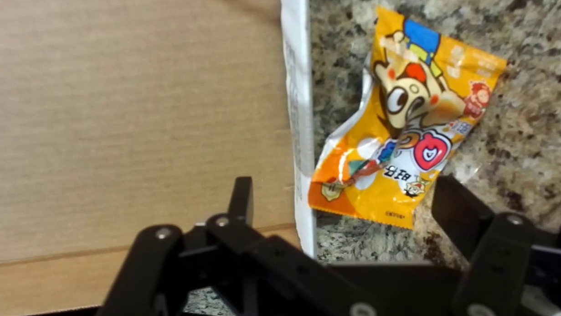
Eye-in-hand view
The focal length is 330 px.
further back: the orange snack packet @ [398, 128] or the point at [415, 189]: the point at [415, 189]
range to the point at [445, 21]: 16.6 cm
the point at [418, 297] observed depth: 8.4 cm
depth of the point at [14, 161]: 18.9 cm
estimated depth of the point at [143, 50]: 16.0 cm
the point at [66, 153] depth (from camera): 18.9 cm
